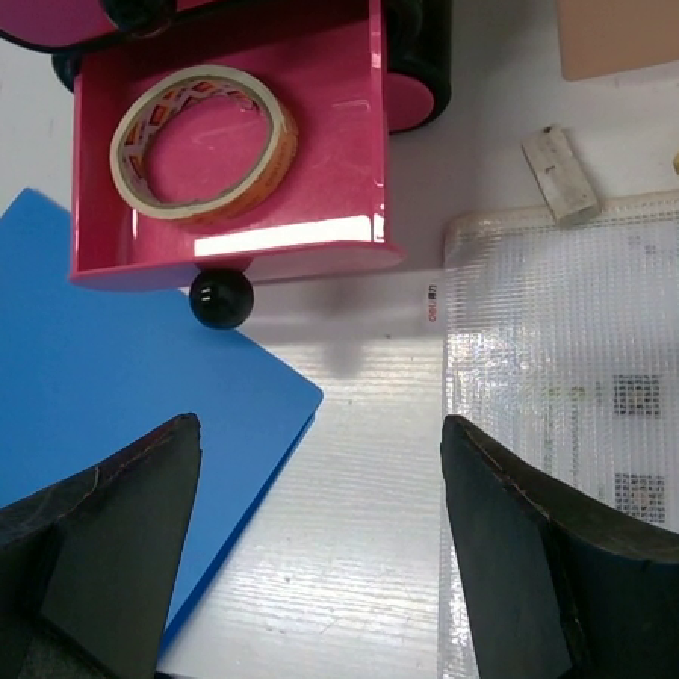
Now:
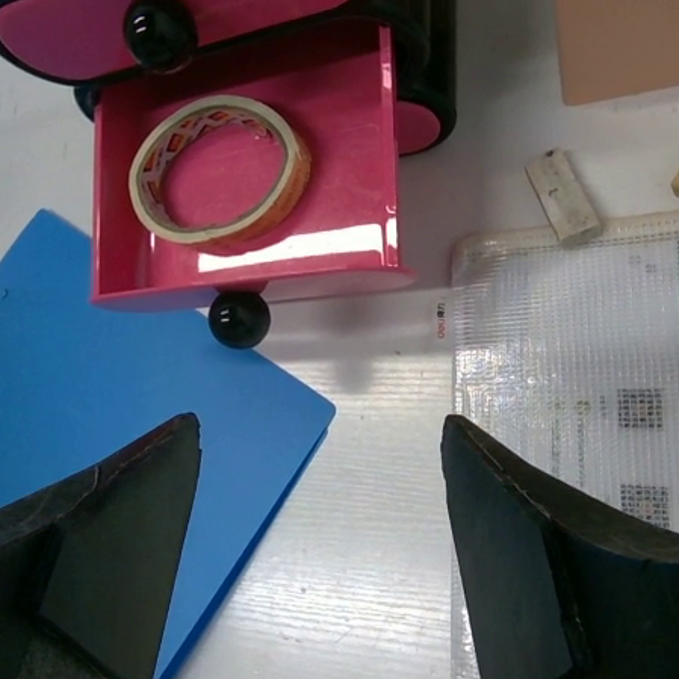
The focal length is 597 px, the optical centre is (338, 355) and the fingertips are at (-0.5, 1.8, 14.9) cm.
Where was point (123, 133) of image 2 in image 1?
[104, 105]
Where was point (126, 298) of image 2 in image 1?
[106, 275]
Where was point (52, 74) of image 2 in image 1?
[29, 42]
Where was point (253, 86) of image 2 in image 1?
[238, 56]
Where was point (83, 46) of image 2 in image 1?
[61, 10]
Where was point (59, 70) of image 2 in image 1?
[37, 37]
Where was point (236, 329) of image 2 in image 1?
[218, 309]
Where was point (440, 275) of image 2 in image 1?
[432, 256]
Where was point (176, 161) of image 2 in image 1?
[159, 134]
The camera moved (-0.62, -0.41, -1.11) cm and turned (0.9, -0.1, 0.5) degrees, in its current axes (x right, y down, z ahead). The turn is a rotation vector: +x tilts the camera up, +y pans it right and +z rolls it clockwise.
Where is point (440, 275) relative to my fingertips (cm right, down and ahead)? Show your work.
Match in image 1: (432, 256)
Lens distortion: small
With the camera's turn undone = (432, 256) rotated by (-0.9, 0.1, -0.5) degrees = (432, 265)
Parallax in y = 265 - 275 = -10 px
Pixels from centre = 265 - 355 = -90 px
Depth = (focal length * move down - pixels from centre * move ahead) / parallax = (597 * (-0.41) - (-90) * (-1.11)) / (-10) = (-244.77 - 99.9) / (-10) = -344.67 / (-10) = 34.5 cm
Right of the camera = (x - centre x) * depth / focal length = (440 - 338) * 34.5 / 597 = 5.9 cm
Down from the camera = (y - centre y) * depth / focal length = (275 - 355) * 34.5 / 597 = -4.6 cm
Offset = (right, down, depth) - fingertips = (5.9, -4.6, 34.5) - (-0.5, 1.8, 14.9) = (6.4, -6.4, 19.6) cm
Would closing now pinch that exact spot? no
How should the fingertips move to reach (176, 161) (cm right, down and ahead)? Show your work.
Match in image 1: (159, 134)
Lens distortion: small
With the camera's turn undone = (159, 134) rotated by (-0.9, 0.1, -0.5) degrees = (159, 146)
Parallax in x = 159 - 176 = -17 px
Pixels from centre = 159 - 338 = -179 px
Depth = (focal length * move right - pixels from centre * move ahead) / parallax = (597 * (-0.62) - (-179) * (-1.11)) / (-17) = (-370.14 - 198.69) / (-17) = -568.83 / (-17) = 33.5 cm
Right of the camera ~ -9.2 cm
Down from the camera ~ -11.0 cm
Offset = (right, down, depth) - fingertips = (-9.2, -11.0, 33.5) - (-0.5, 1.8, 14.9) = (-8.7, -12.8, 18.6) cm
Would closing now pinch that exact spot? no
